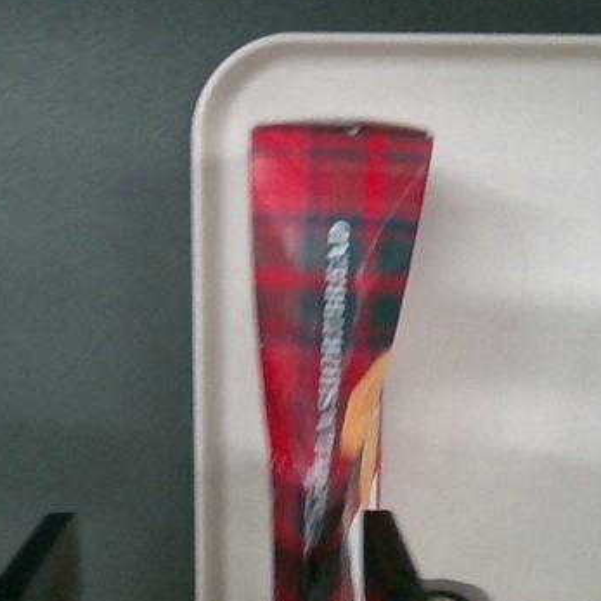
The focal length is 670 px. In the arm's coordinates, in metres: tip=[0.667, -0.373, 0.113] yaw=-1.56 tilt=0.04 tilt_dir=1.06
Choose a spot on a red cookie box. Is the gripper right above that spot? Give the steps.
Red cookie box: pixel (329, 413)
Going straight down, the gripper lands at: (239, 413)
Offset right in the image ~ 0.027 m
Offset up in the image ~ 0.032 m
Image right, in the arm's axes = (cos(yaw), sin(yaw)) = (cos(-1.56), sin(-1.56)) = (0.011, -1.000)
Image up, in the arm's axes = (-sin(yaw), cos(yaw)) = (1.000, 0.011)
Move = offset right * image right + offset up * image up = 0.027 * (0.011, -1.000) + 0.032 * (1.000, 0.011) = (0.032, -0.027) m
New position = tip + move = (0.667, -0.373) + (0.032, -0.027) = (0.699, -0.400) m
Distance to move = sqrt(0.032**2 + (-0.027)**2) = 0.042 m
Lined up (within 0.02 m)? 0.042 >= 0.02, so no
